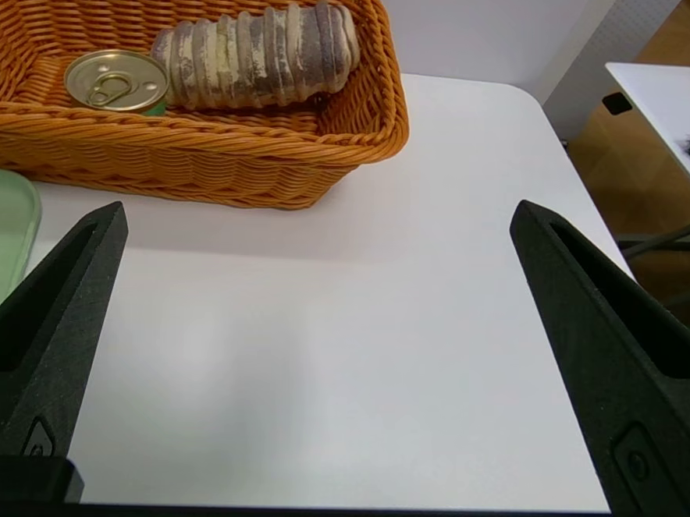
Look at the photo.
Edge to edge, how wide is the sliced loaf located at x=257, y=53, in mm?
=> Approximately 67 millimeters.
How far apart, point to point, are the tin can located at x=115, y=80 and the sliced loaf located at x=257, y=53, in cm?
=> Approximately 9.8 centimeters.
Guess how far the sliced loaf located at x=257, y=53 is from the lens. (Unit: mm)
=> Approximately 348 millimeters.
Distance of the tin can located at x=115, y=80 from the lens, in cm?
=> Approximately 34.0 centimeters.
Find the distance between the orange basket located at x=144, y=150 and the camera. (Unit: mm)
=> Approximately 288 millimeters.
